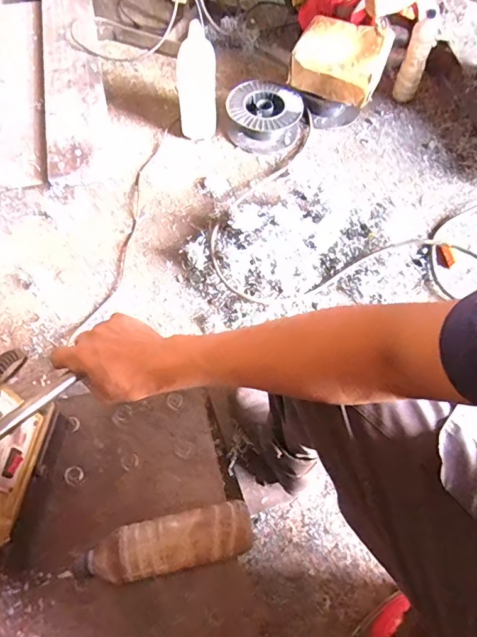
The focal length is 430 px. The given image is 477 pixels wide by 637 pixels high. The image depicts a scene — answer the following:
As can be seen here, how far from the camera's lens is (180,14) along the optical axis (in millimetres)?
1735

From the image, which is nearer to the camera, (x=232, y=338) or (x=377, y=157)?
(x=232, y=338)

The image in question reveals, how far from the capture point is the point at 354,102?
149.6 centimetres

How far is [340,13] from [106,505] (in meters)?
1.773

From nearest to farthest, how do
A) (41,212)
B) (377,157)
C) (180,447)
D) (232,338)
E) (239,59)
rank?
(232,338)
(180,447)
(41,212)
(377,157)
(239,59)

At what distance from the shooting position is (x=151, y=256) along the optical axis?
4.345 ft

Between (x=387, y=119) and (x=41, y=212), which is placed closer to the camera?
(x=41, y=212)

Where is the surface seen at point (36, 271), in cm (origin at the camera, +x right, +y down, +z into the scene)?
(-60.0, -14.0, 127.6)

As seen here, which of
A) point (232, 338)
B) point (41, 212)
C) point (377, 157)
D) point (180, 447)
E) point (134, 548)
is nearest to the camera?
point (232, 338)

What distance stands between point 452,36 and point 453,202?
76.2 cm

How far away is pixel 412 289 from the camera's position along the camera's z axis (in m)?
1.313

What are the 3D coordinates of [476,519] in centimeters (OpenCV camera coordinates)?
(21.9, 18.5, 39.7)

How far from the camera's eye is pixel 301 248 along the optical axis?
130.3 cm

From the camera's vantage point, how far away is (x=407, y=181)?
1.506 meters

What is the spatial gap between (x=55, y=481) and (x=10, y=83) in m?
1.584

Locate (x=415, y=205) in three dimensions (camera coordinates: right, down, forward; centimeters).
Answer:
(61.0, -39.0, 147.0)

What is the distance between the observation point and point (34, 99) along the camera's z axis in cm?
154.2

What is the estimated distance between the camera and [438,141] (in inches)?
62.89

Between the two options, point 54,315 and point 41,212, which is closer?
point 54,315

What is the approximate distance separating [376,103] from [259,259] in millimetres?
930

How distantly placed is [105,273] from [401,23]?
161.4cm

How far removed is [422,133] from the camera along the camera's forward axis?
5.390 ft

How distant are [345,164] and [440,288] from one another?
582 mm
